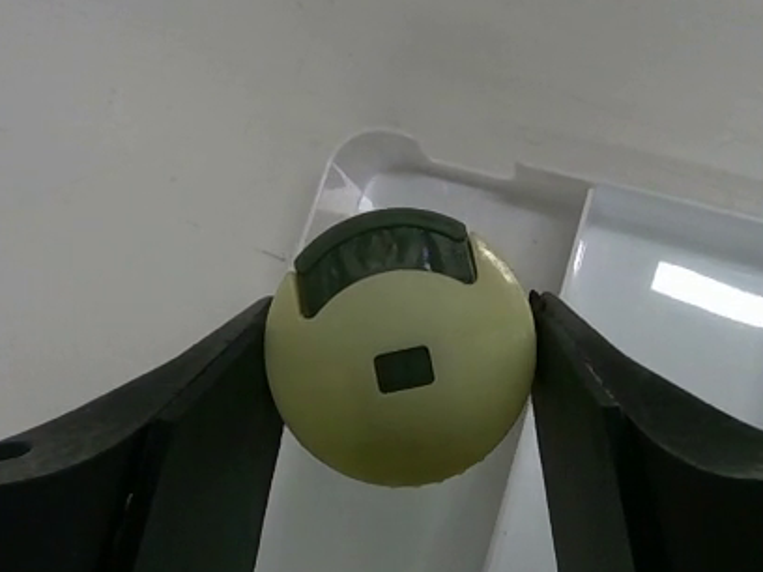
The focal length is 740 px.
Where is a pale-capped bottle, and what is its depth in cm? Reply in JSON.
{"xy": [401, 378], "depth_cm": 12.2}
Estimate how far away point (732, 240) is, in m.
0.227
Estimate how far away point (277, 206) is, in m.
0.268
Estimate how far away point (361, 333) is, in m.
0.123
